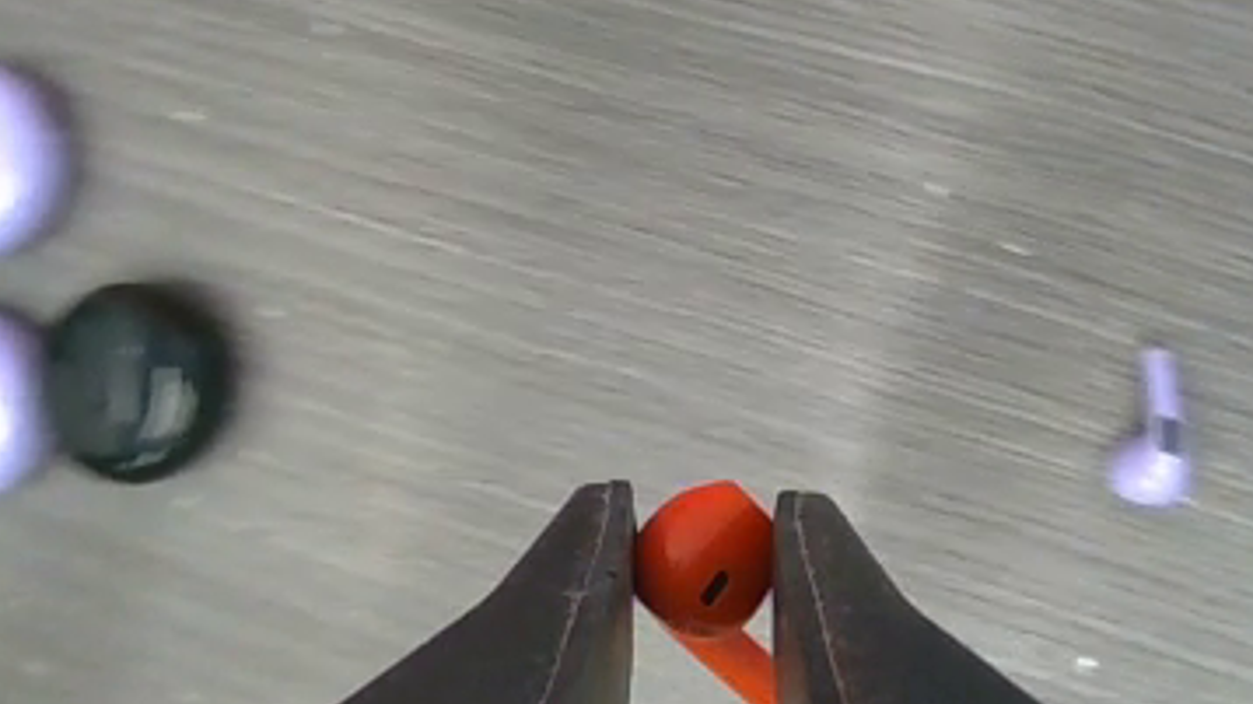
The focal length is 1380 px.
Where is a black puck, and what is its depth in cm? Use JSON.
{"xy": [138, 383], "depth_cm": 32.4}
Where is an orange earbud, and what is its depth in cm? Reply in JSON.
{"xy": [708, 548], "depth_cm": 14.3}
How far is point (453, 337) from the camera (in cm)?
32.8
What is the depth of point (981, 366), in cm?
30.1
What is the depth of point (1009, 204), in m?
0.299
